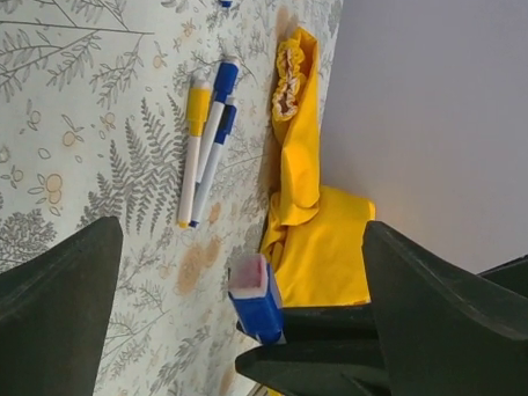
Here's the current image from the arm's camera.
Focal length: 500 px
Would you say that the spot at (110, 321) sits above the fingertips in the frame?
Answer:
No.
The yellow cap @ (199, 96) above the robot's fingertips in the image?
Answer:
Yes.
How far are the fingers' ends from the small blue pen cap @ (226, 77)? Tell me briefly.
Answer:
approx 0.267 meters
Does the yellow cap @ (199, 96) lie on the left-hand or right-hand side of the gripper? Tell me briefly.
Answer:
It's left for the yellow cap @ (199, 96).
